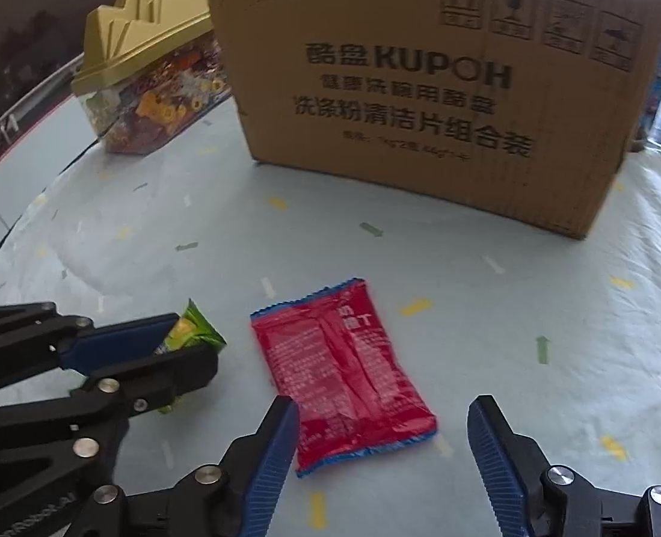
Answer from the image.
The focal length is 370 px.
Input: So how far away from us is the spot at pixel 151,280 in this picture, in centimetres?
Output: About 20.8 centimetres
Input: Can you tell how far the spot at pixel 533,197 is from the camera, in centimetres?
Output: About 17.4 centimetres
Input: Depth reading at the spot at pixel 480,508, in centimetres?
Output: About 10.6 centimetres
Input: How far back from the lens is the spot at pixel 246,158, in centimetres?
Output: About 27.5 centimetres
